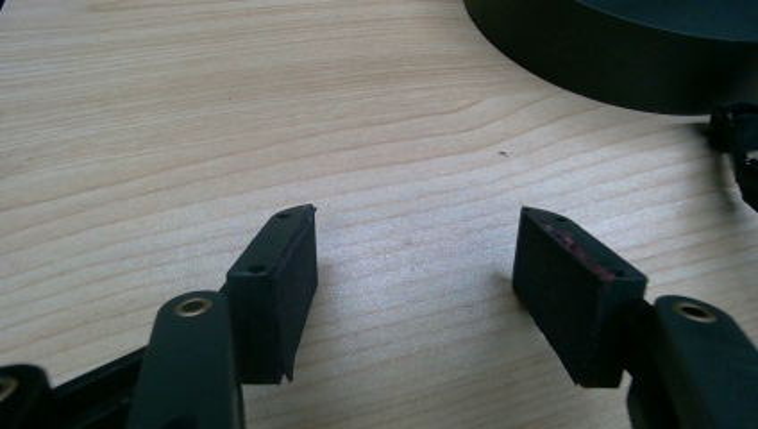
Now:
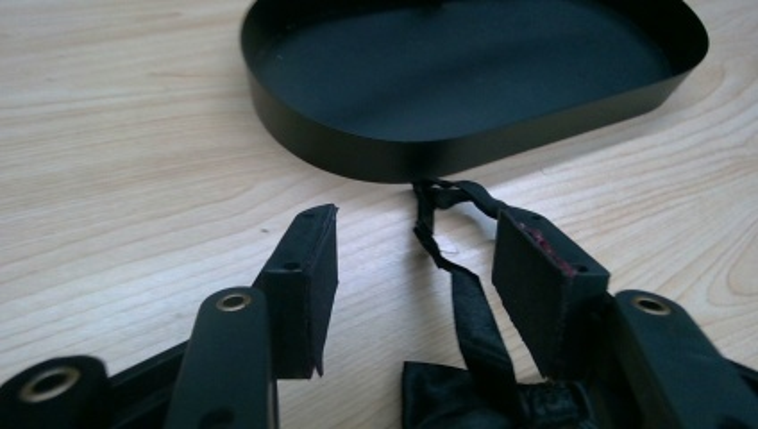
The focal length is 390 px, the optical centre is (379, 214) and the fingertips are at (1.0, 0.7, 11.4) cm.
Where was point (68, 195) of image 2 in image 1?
[271, 92]
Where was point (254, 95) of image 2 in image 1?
out of view
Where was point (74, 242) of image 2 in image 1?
[280, 142]
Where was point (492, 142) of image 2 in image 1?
out of view
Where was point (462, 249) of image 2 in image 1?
out of view
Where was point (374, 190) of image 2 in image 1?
[639, 119]
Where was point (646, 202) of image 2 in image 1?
out of view
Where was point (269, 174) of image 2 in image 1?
[498, 89]
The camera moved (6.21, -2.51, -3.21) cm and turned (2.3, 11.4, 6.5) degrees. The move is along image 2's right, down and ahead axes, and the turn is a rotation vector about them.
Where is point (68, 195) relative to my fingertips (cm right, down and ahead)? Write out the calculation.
Match in image 1: (271, 92)
Lens distortion: small
Corrected for the turn = (271, 92) rotated by (-2.3, -11.4, -6.5) degrees = (170, 118)
Parallax in x = 170 − 68 = 102 px
Pixels from centre = 170 − 379 = -209 px
Depth = (focal length × move right − pixels from centre × move ahead) / parallax = (390 × 6.21 − (-209) × (-3.21)) / 102 = (2421.9 − 670.89) / 102 = 1751.01 / 102 = 17.2 cm
Right of the camera ≈ -13.9 cm
Down from the camera ≈ -0.9 cm
From the fingertips = (right, down, depth) − fingertips = (-13.9, -0.9, 17.2) − (1.0, 0.7, 11.4) = (-14.9, -1.6, 5.8) cm
Between the fingers? no
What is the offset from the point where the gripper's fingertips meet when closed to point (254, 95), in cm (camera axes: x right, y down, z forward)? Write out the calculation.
Match in image 1: out of view, so can't triangulate
Depth ≈ 18.9 cm
Right of the camera = (x − centre x) × depth / focal length = (254 − 379) × 18.9 / 390 = -6.1 cm
Down from the camera = (y − centre y) × depth / focal length = (95 − 214) × 18.9 / 390 = -5.8 cm
From the fingertips = (right, down, depth) − fingertips = (-6.1, -5.8, 18.9) − (1.0, 0.7, 11.4) = (-7.1, -6.5, 7.5) cm
Between the fingers? no
